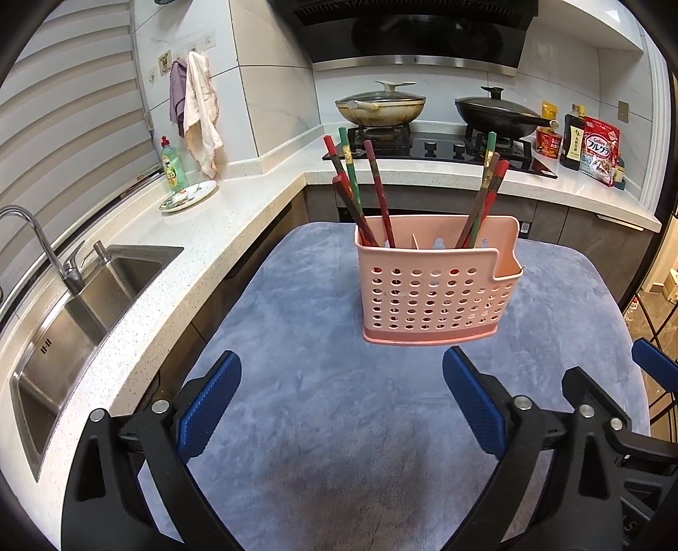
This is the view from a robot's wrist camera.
(1) What's the distance between point 537,169 and point 426,241? (Unit: mm) Just the number.
Solution: 680
(2) closest to cam between point 256,445 and point 443,246?
Solution: point 256,445
(3) What distance separates point 426,241 from the camera? (Unit: mm) Just the number.
Solution: 285
(4) Does point 409,413 lie farther from the camera than point 537,169? Write 1 for yes and 0 for no.
Solution: 0
